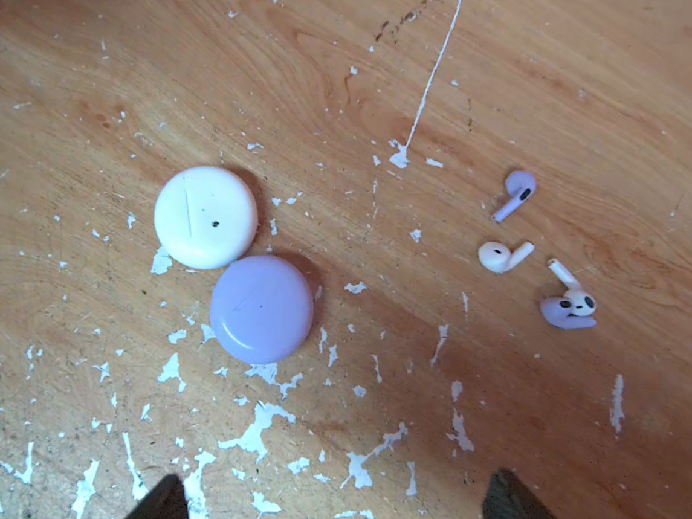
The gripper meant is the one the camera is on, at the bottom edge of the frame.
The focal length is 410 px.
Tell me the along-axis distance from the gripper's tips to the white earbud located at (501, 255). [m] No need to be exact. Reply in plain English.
Only counting the approach direction, the white earbud located at (501, 255) is forward of the fingertip plane by 0.13 metres.
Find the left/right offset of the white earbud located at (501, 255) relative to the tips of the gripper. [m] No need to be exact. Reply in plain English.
The side-to-side move that centers the gripper on the white earbud located at (501, 255) is 0.09 metres to the right.
